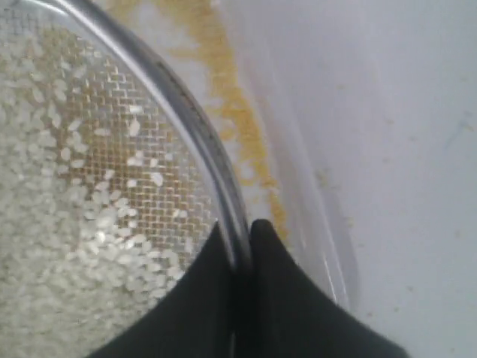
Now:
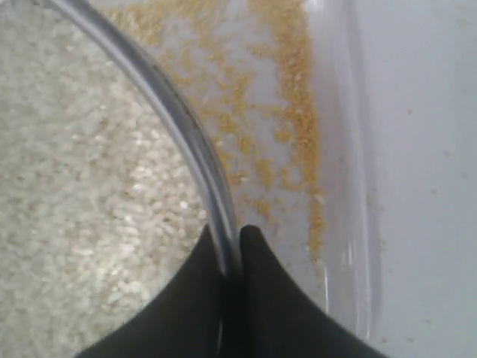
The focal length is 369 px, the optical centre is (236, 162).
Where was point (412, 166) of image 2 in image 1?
[361, 148]
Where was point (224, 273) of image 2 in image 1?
on the gripper
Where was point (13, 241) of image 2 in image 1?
out of view
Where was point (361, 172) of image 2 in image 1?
[311, 161]
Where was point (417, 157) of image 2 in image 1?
[364, 139]
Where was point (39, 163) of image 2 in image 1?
out of view
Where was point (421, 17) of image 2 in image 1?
out of view
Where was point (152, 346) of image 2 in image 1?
on the gripper
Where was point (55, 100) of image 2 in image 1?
out of view
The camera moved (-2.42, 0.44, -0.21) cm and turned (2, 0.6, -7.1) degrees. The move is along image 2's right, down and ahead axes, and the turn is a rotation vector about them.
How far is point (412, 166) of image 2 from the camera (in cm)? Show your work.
Same point in image 1: (361, 148)
Lens distortion: small
Without the rotation = (361, 148) rotated by (-2, -0.6, 7.1) degrees = (357, 176)
Shift in x = 357 - 412 = -55 px
Pixels from centre = 357 - 236 = 121 px
Depth = (focal length × move right - pixels from centre × move ahead) / shift = (369 × (-2.42) - 121 × (-0.21)) / (-55) = (-892.98 - (-25.41)) / (-55) = -867.57 / (-55) = 15.8 cm
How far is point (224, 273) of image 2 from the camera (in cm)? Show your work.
Same point in image 1: it moves with the camera, so can't triangulate
Estimated depth ≈ 9.0 cm
